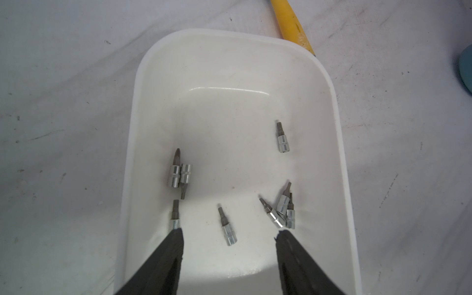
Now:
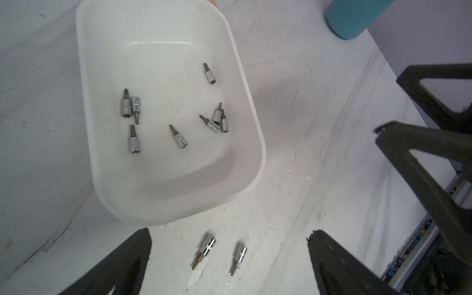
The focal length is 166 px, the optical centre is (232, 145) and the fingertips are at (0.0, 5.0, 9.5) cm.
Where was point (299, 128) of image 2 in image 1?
[391, 234]
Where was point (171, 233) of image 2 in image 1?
out of view
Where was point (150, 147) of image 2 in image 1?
[192, 232]
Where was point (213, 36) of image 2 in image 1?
[300, 94]
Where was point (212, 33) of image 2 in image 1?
[301, 90]
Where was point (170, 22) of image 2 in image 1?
[248, 70]
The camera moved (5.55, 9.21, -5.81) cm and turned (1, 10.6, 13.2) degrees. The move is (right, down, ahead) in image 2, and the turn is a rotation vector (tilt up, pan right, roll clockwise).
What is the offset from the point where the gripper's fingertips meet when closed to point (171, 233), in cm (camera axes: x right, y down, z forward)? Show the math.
Same point in image 1: out of view, so can't triangulate
Depth by eye ≈ 20.0 cm
Right of the camera ≈ -7.3 cm
Down from the camera ≈ 9.9 cm
Offset = (right, down, depth) - fingertips = (-7.3, 9.9, 20.0) - (0.0, 5.0, 9.5) = (-7.3, 4.9, 10.5) cm
Between the fingers? no
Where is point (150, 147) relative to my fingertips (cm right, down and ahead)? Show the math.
Same point in image 1: (192, 232)
Lens distortion: small
With the camera's turn undone = (192, 232) rotated by (-1, -10.6, -13.2) degrees = (181, 251)
Shift in y = 251 - 147 = 104 px
Pixels from centre = 251 - 145 = 106 px
Depth = (focal length * move down - pixels from centre * move ahead) / shift = (166 * 9.21 - 106 * (-5.81)) / 104 = (1528.86 - (-615.86)) / 104 = 2144.72 / 104 = 20.6 cm
Right of the camera = (x - centre x) * depth / focal length = (150 - 232) * 20.6 / 166 = -10.2 cm
Down from the camera = (y - centre y) * depth / focal length = (147 - 145) * 20.6 / 166 = 0.2 cm
Offset = (right, down, depth) - fingertips = (-10.2, 0.2, 20.6) - (0.0, 5.0, 9.5) = (-10.2, -4.8, 11.1) cm
Between the fingers? no
